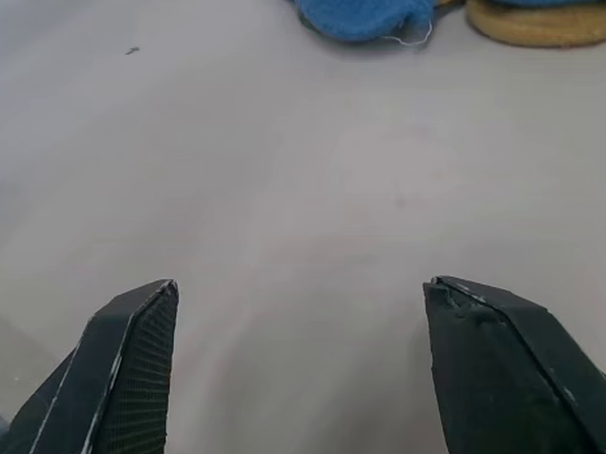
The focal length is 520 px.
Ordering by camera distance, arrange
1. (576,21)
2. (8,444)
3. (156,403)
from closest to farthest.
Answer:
1. (8,444)
2. (156,403)
3. (576,21)

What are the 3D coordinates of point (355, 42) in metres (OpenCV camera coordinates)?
(0.025, -0.088, 0.250)

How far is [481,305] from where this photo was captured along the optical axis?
0.082 metres

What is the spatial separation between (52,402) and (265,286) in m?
0.105

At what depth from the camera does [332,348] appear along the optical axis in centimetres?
14.3

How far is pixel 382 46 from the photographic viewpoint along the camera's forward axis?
0.801 ft

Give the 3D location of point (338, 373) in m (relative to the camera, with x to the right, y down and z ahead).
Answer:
(0.009, 0.039, 0.137)

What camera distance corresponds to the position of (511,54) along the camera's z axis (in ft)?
0.734

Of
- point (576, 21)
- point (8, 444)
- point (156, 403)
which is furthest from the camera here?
point (576, 21)

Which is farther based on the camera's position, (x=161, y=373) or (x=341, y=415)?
(x=341, y=415)

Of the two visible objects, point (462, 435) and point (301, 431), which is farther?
point (301, 431)

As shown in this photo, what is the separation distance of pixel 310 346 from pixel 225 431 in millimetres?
32

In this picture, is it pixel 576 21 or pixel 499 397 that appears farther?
pixel 576 21

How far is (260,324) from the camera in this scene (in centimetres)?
15.3

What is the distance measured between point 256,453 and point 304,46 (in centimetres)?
19.6

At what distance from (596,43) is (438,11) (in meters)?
0.071

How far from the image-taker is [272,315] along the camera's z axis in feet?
0.507

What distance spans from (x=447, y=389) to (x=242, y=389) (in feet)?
0.221

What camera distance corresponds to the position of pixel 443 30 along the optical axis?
244 mm

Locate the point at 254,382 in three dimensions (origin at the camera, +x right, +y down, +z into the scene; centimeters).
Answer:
(-1.4, 4.3, 14.1)

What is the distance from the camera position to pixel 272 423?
13.2cm

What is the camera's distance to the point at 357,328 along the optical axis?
145mm

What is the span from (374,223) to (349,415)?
67mm
